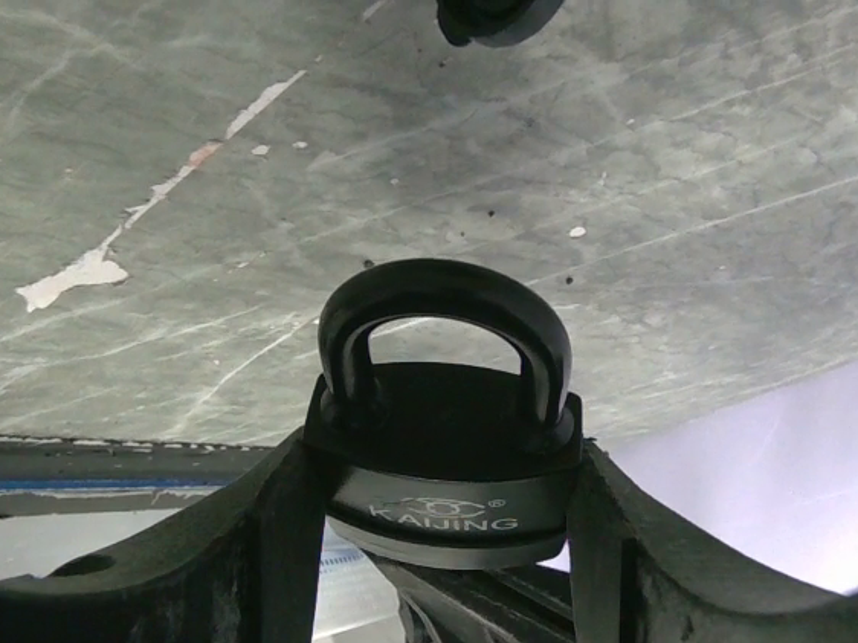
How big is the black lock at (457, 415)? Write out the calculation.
Real span ≈ 5.5 cm
Endpoints: (313, 395), (581, 434)
Span in pixels = √((581 − 313)² + (434 − 395)²) = 271 px
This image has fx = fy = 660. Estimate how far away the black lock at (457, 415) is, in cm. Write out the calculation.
Distance = focal length × real span ÷ span in pixels = 660 × 5.5 ÷ 271 = 13.4 cm
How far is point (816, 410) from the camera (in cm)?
66.2
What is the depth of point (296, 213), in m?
0.17
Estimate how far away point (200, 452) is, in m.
0.35
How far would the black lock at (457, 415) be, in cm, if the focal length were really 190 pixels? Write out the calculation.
Distance = focal length × real span ÷ span in pixels = 190 × 5.5 ÷ 271 = 3.9 cm
